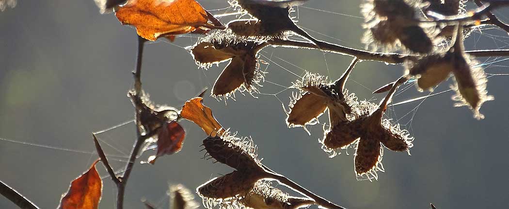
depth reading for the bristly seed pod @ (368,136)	261 millimeters
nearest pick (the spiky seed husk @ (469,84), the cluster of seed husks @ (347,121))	the spiky seed husk
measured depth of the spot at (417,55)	212 millimeters
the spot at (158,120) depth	285 millimeters
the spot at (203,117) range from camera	284 millimeters
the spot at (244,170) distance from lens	272 millimeters
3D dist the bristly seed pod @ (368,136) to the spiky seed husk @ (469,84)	58 millimeters
